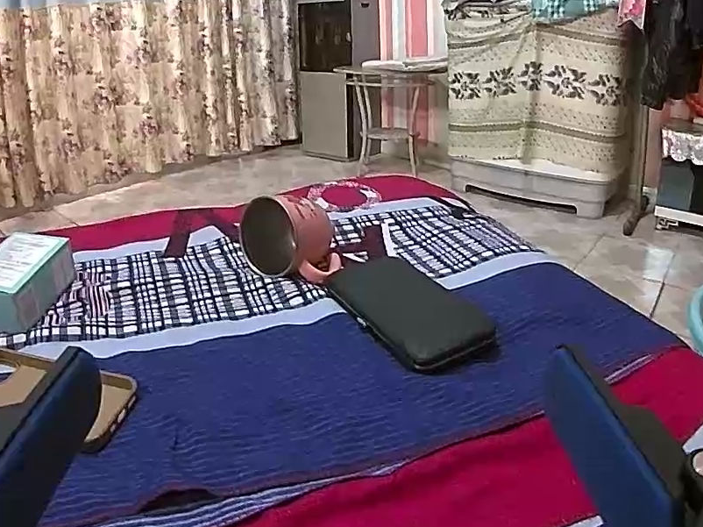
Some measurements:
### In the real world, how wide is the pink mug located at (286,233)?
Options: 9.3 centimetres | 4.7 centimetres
9.3 centimetres

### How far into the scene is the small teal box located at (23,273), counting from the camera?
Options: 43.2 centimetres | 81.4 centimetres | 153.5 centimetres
43.2 centimetres

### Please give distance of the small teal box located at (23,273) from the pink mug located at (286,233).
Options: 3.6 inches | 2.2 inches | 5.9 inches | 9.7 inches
9.7 inches

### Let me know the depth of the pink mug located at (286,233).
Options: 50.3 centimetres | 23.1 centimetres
50.3 centimetres

